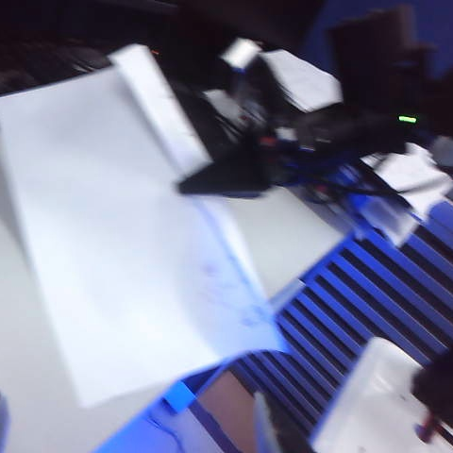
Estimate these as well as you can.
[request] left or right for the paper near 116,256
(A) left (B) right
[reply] (A)
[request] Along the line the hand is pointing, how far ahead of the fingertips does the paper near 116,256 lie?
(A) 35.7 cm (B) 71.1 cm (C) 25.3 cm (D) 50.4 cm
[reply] (C)
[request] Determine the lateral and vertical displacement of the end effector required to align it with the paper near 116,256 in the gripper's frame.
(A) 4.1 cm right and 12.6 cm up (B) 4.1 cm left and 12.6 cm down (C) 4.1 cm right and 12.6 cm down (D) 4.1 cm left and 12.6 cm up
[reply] (B)
